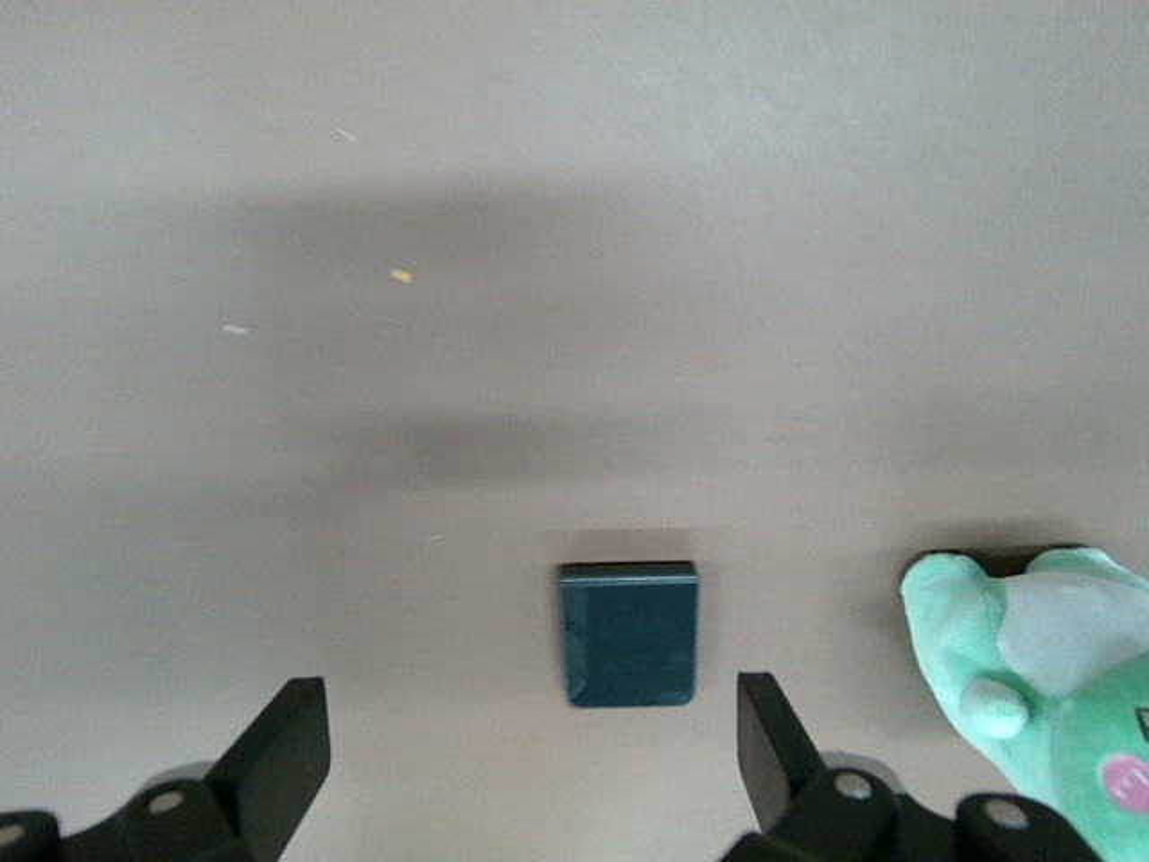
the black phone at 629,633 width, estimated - 7.1 cm.
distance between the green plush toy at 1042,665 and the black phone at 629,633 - 18.2 cm.
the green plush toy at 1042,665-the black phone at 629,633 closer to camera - The green plush toy.
